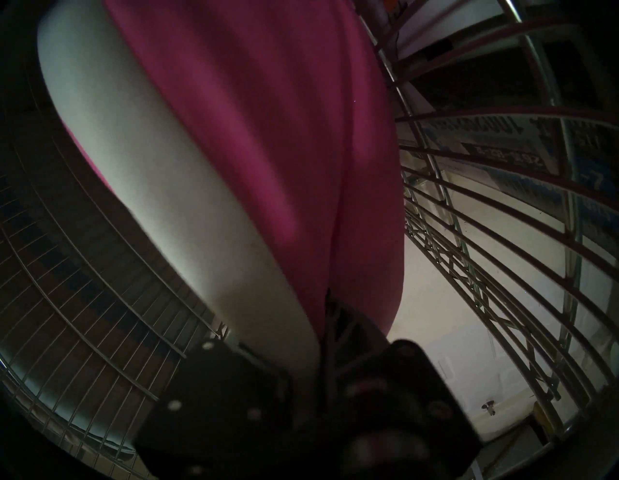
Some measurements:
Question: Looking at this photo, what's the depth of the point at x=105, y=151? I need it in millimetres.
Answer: Roughly 55 mm

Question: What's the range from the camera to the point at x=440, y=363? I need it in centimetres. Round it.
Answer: Roughly 81 cm

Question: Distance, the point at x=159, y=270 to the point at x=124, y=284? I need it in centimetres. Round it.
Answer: Roughly 7 cm

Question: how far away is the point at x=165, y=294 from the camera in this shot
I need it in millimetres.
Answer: Roughly 347 mm

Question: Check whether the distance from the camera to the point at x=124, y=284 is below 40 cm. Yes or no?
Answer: Yes

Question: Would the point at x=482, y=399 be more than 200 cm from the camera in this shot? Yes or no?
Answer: No

